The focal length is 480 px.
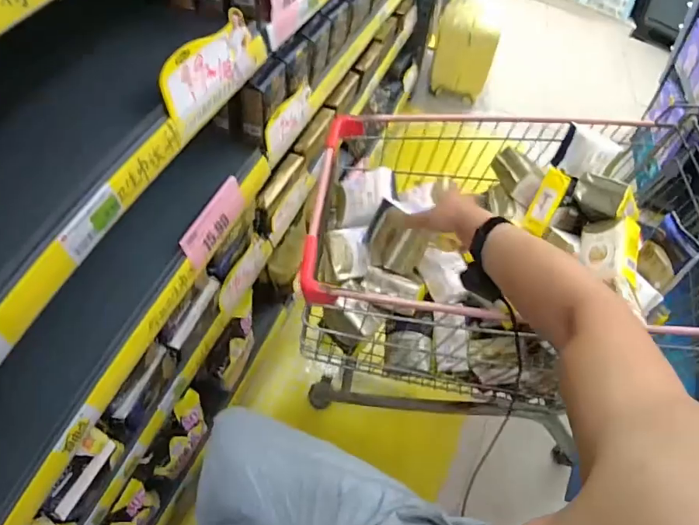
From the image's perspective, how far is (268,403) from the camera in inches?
44.91

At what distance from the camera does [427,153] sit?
168.2 centimetres

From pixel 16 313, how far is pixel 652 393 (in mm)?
505

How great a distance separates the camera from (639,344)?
0.339 m

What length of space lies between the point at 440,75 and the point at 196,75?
60.82 inches

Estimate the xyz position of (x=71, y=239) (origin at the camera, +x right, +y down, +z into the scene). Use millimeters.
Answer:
(-257, -13, 391)

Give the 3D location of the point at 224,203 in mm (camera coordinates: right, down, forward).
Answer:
(-195, -89, 722)

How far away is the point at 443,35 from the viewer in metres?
1.673

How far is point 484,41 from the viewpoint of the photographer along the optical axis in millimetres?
1644

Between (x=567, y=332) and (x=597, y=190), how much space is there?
1.260 feet

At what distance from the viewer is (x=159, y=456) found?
0.787 m

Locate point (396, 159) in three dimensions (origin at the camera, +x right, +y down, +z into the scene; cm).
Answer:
(17.4, -37.1, 170.0)

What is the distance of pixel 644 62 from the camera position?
2340mm

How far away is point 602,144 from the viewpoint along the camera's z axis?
28.94 inches

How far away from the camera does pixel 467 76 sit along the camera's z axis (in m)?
1.791
